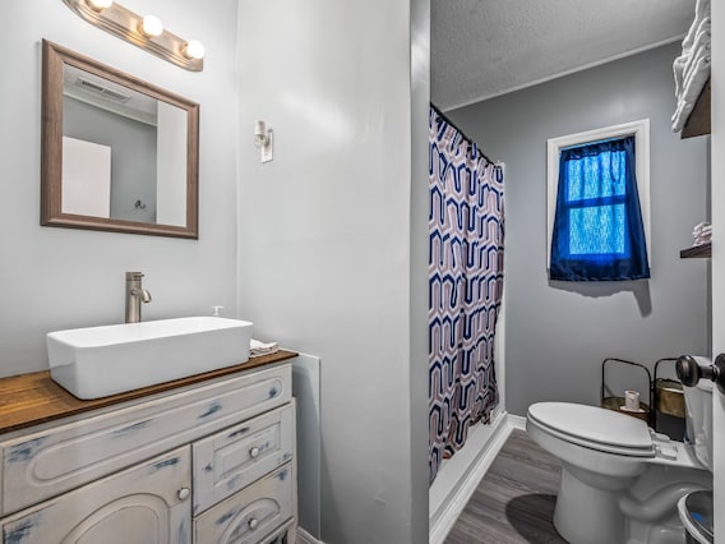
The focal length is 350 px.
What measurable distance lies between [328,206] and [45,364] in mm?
1129

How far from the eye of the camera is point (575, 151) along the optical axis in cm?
240

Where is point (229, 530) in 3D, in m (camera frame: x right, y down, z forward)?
(-0.43, 0.82, 1.09)

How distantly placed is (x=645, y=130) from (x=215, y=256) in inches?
103

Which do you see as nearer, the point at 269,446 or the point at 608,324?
the point at 269,446

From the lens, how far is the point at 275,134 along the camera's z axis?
1545 millimetres

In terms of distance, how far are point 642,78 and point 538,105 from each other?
0.59 meters

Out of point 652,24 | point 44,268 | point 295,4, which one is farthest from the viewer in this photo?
point 652,24

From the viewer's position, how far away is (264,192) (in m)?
1.60

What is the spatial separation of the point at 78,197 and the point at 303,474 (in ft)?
4.53

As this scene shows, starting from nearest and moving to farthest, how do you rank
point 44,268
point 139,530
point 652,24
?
point 139,530 → point 44,268 → point 652,24

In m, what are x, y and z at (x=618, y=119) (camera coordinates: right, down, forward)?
(1.63, -0.98, 2.26)

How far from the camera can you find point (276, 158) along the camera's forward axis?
5.06 ft

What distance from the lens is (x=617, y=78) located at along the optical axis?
2.28 m

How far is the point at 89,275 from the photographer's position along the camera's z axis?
126cm

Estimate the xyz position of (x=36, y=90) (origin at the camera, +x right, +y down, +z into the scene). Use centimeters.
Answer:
(-109, -61, 114)

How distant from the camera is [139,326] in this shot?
1.28 metres

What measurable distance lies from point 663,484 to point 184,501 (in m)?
1.78

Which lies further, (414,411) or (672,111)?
(672,111)

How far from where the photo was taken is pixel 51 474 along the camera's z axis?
777mm

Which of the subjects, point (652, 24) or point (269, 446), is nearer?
point (269, 446)

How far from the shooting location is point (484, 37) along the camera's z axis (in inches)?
84.1

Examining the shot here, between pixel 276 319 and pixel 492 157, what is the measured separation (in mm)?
2149
